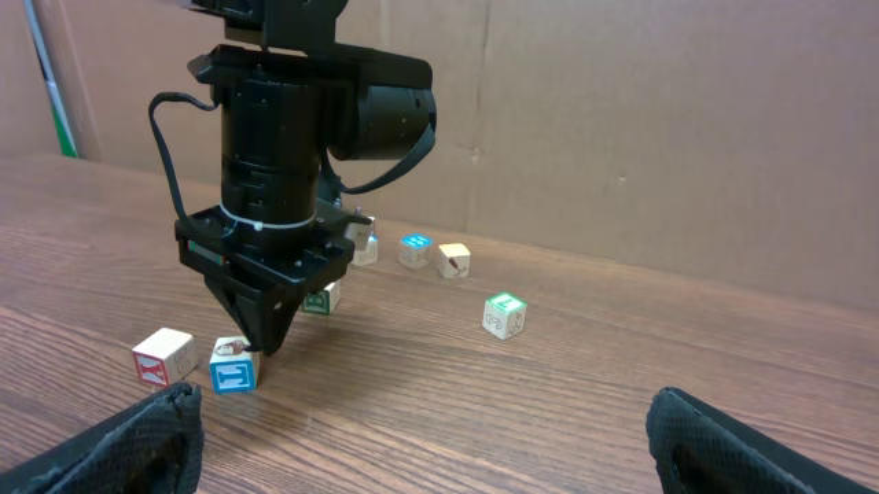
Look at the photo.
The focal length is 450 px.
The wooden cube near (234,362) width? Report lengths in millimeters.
35
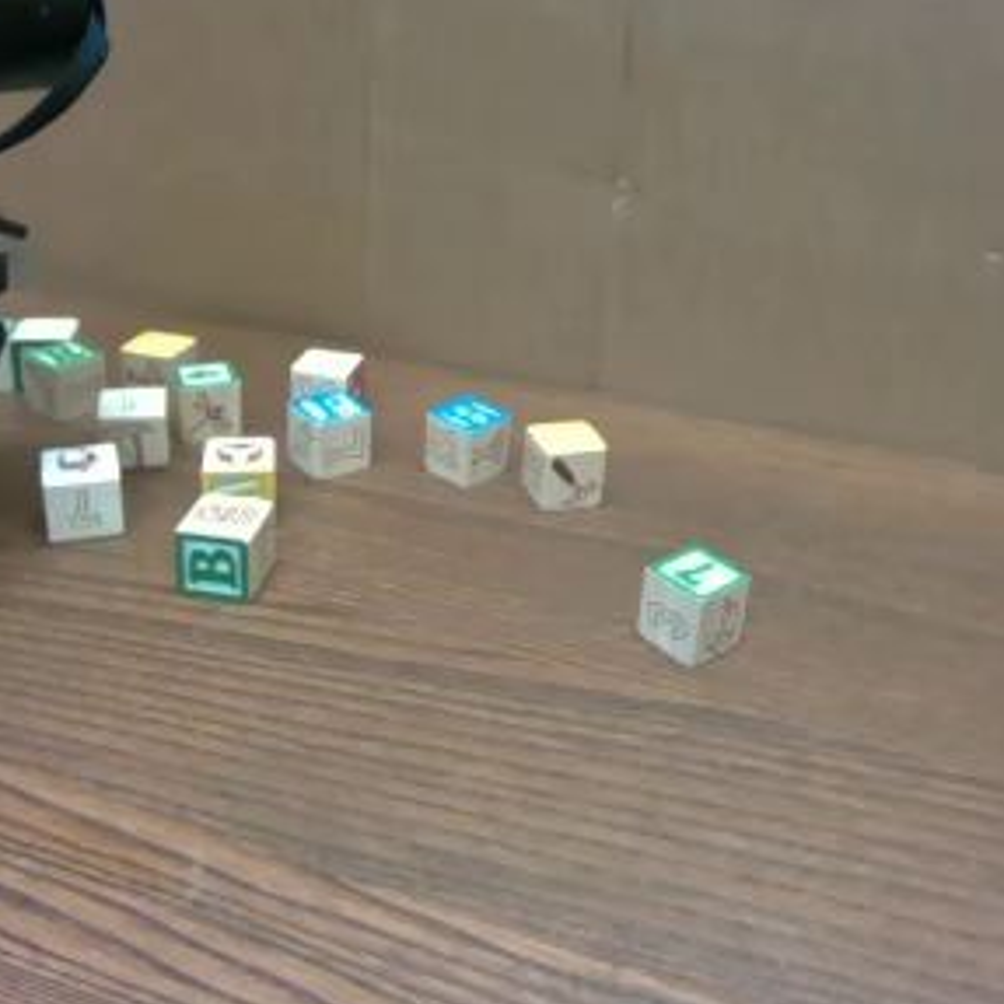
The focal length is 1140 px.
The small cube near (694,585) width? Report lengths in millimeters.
38
